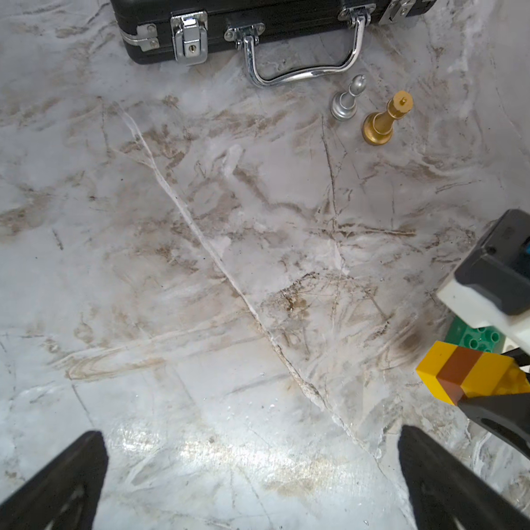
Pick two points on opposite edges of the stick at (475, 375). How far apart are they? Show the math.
True size ≈ 3.3 cm
Edges: (471, 398), (481, 351)
Size in the image = √((481 - 471)² + (398 - 351)²) = 48 px
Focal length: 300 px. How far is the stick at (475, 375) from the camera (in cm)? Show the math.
Depth = focal length · true size / size in the image = 300 · 3.3 / 48 = 20.6 cm
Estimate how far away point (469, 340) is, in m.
0.267
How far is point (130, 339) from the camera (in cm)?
24.6
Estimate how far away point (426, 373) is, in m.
0.232
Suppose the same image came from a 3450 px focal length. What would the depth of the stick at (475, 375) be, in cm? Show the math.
Depth = focal length · true size / size in the image = 3450 · 3.3 / 48 = 237.2 cm
